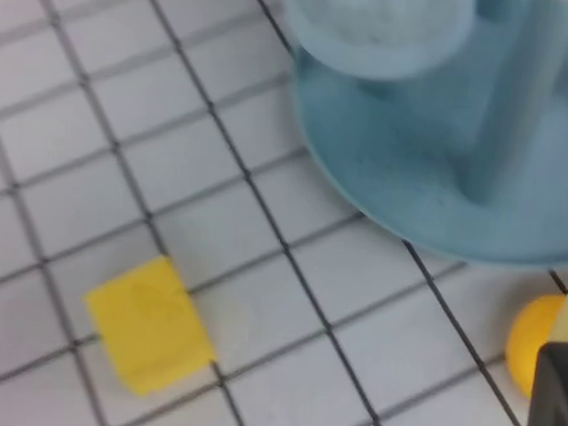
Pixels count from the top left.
Question: Is the small yellow cube near 150,325 in excess of 20 cm from the lens?
Answer: yes

Question: how about the point at 76,32, is it farther than 20 cm from the camera
Answer: yes

Question: What's the depth of the point at 87,383 in this frame? Reply in plain English.
Answer: The point at 87,383 lies at roughly 31.9 cm from the camera.

